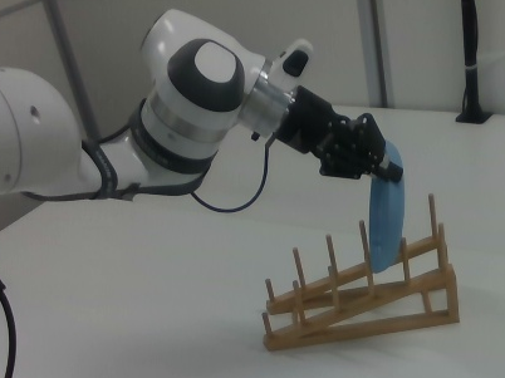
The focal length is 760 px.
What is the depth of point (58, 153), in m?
0.68
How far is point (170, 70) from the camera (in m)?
0.83
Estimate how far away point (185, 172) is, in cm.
90.0
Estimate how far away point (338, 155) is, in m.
1.01
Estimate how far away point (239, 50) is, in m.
0.93
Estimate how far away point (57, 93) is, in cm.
68.8
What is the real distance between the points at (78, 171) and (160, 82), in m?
0.16
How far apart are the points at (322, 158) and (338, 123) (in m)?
0.08
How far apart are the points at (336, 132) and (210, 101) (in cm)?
19.4
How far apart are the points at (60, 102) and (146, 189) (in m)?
0.22
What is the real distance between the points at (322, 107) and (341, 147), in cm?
5.7
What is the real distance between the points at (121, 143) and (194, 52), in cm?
13.9
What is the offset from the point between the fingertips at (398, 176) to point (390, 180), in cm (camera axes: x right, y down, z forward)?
-1.2, 0.6, -0.6
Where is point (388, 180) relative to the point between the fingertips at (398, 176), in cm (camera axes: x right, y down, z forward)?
-1.4, 0.6, -0.5
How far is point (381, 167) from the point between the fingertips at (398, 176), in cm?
3.4
